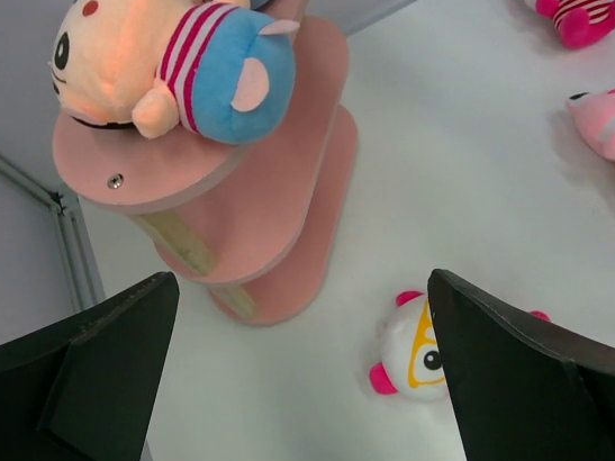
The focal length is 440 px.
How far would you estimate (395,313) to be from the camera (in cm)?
54.7

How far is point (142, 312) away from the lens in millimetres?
118

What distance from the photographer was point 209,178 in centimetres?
30.8

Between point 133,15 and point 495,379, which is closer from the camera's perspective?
point 495,379

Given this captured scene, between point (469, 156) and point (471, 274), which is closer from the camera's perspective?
point (471, 274)

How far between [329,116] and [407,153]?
0.226 m

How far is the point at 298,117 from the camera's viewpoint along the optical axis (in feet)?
1.724

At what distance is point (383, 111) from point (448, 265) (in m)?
0.292

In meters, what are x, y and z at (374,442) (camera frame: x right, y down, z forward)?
(0.081, 0.256, 0.532)

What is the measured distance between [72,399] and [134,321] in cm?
3.1

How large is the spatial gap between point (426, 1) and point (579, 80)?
323 millimetres

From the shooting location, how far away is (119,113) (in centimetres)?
27.9

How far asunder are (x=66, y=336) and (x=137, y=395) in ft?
0.112

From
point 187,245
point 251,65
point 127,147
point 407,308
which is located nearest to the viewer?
point 251,65

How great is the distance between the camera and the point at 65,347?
0.083 metres

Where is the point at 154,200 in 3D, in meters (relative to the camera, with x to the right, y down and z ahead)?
(-0.107, -0.021, 0.304)

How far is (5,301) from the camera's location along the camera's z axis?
57.8cm

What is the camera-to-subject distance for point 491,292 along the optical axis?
22.94 inches

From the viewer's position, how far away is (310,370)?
58.3cm

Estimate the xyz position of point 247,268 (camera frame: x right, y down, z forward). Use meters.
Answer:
(-0.061, 0.039, 0.451)

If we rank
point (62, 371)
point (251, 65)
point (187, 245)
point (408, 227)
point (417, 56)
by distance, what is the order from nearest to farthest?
point (62, 371) → point (251, 65) → point (187, 245) → point (408, 227) → point (417, 56)

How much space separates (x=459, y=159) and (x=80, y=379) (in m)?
0.669

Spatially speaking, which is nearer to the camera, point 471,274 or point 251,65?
point 251,65
